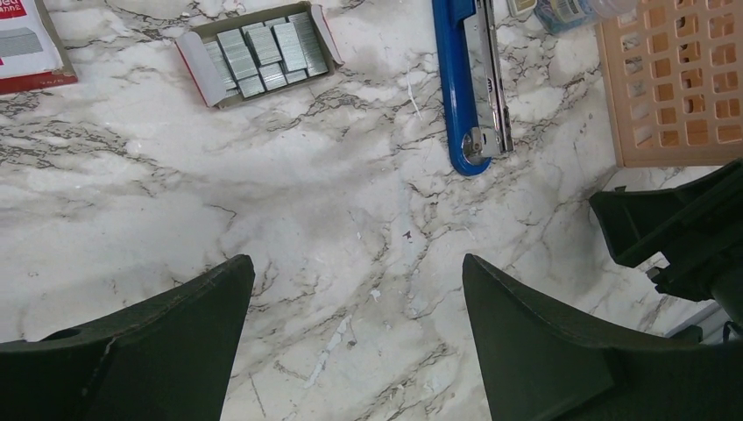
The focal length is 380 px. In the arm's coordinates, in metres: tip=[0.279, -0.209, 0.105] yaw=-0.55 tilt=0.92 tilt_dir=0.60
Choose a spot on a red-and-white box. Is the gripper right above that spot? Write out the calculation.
Red-and-white box: at (34, 60)
Where the gripper would land: (290, 238)
Error right in the image ≈ -0.112 m
Error up in the image ≈ 0.083 m
Image right, in the arm's axes = (cos(yaw), sin(yaw)) = (cos(-0.55), sin(-0.55)) = (0.853, -0.523)
Image up, in the arm's axes = (-sin(yaw), cos(yaw)) = (0.523, 0.853)
Move = error right × image right + error up × image up = -0.112 × (0.853, -0.523) + 0.083 × (0.523, 0.853) = (-0.052, 0.129) m
Target = tip + move = (0.279, -0.209) + (-0.052, 0.129) = (0.227, -0.080) m
Distance to move = √((-0.052)² + 0.129²) = 0.139 m
Lined up (within 0.02 m)? 0.139 ≥ 0.02, so no
